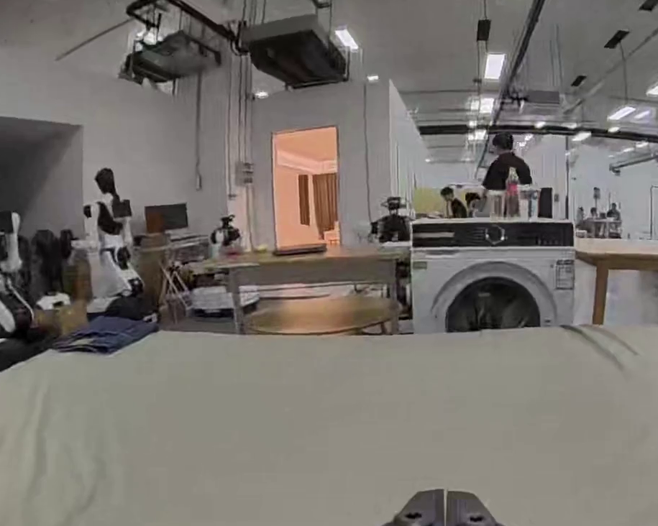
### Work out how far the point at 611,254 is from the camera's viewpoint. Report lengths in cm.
Around 116.9 cm.

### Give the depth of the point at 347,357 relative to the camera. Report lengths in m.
Somewhere near 0.864 m.

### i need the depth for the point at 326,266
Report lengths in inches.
It's 64.3 in away.

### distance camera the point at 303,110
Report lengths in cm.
It's 654.8 cm away.

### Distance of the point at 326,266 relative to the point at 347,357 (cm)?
79.2 cm

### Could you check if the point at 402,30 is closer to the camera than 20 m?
Yes.

